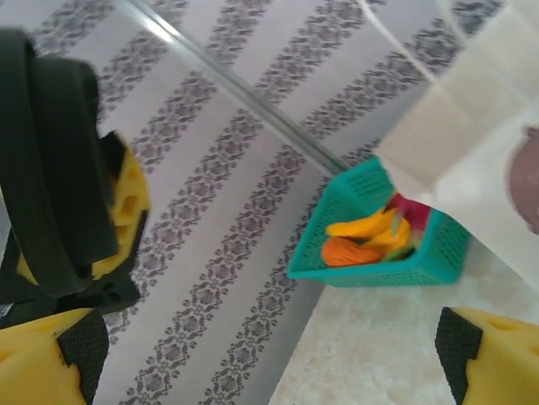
In the pointing direction, the distance still to close between the jaws and the round black lid at x=36, y=153 is 0.5 inches.
To bring the jaws onto the round black lid at x=36, y=153 vertically in the wrist view, the gripper should travel 1.7 inches up.
To center on the round black lid at x=36, y=153, the arm must translate left.
